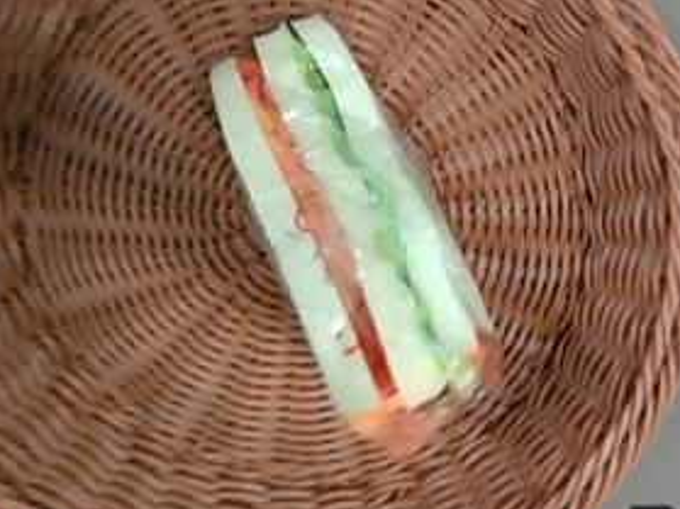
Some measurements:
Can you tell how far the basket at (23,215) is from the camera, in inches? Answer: approx. 15.0 in
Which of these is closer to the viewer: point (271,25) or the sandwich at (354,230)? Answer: the sandwich at (354,230)
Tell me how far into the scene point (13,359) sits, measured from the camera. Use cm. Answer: approx. 37.8 cm
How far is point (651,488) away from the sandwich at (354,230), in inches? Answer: approx. 7.9 in
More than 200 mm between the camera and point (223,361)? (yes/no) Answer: yes
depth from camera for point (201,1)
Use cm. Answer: approx. 35.3 cm
